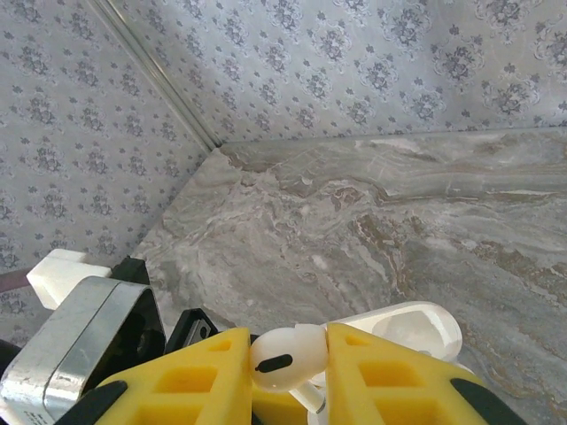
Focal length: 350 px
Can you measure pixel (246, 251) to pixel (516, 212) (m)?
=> approximately 0.376 m
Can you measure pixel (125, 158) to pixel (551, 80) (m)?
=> approximately 0.754 m
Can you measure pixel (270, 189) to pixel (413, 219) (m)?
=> approximately 0.277 m
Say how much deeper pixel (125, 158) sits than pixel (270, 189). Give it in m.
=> approximately 0.104 m
